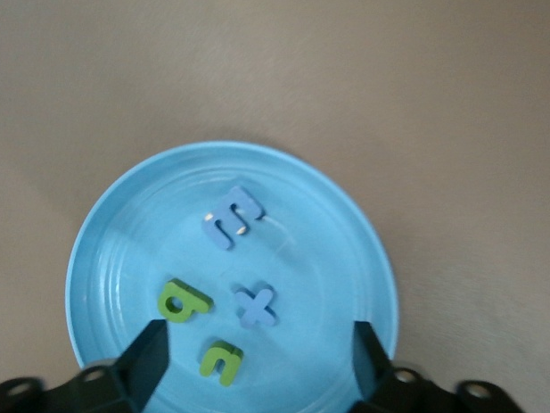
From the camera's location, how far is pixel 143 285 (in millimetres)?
227

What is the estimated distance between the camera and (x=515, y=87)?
196mm

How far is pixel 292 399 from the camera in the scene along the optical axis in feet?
0.707

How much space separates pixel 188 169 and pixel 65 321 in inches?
5.77

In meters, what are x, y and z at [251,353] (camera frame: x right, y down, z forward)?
(-0.015, 0.095, 0.221)

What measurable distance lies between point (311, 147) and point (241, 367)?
0.148 metres

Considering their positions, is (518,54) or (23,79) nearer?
(518,54)

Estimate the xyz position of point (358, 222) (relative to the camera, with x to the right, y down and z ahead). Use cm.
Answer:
(4.6, 0.9, 18.9)

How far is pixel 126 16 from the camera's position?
0.223 metres

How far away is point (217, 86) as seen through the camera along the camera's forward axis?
0.718 ft

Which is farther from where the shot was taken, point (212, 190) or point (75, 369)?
point (75, 369)

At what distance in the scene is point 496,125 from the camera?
199 millimetres

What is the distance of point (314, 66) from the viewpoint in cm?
21.0

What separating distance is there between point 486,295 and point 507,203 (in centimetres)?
5.7

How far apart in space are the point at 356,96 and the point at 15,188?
23.8 cm

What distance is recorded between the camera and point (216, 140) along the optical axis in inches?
8.73

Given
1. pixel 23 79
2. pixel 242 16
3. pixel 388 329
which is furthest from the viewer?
pixel 23 79

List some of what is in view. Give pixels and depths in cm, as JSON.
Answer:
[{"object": "blue plate", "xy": [110, 253], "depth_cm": 22.1}]
